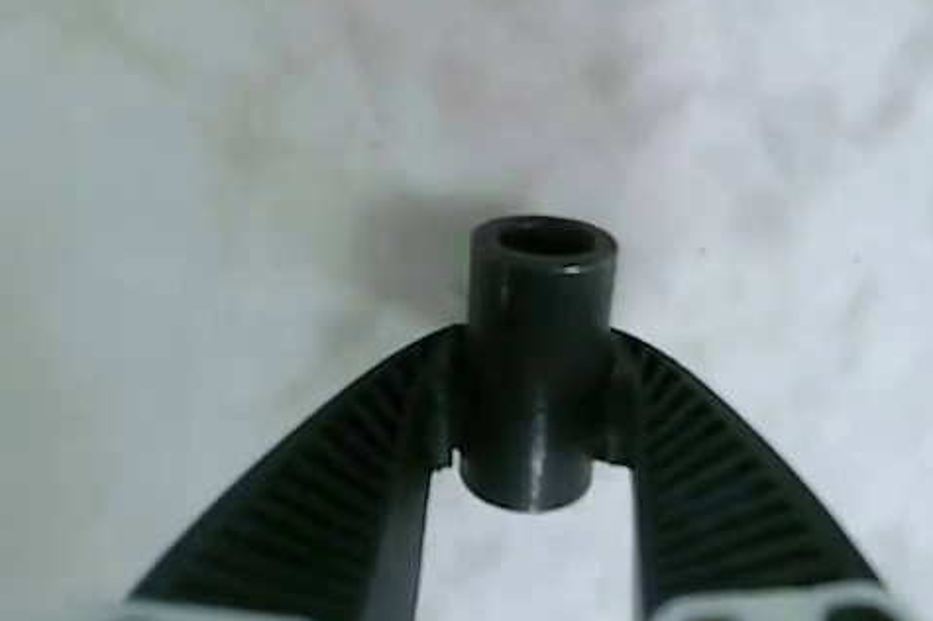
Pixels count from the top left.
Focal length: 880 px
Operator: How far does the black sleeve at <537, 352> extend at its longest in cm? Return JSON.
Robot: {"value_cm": 3.9}
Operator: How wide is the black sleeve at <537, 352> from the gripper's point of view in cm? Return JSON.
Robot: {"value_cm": 1.8}
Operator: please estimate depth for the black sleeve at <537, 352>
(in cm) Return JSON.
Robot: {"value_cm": 10.9}
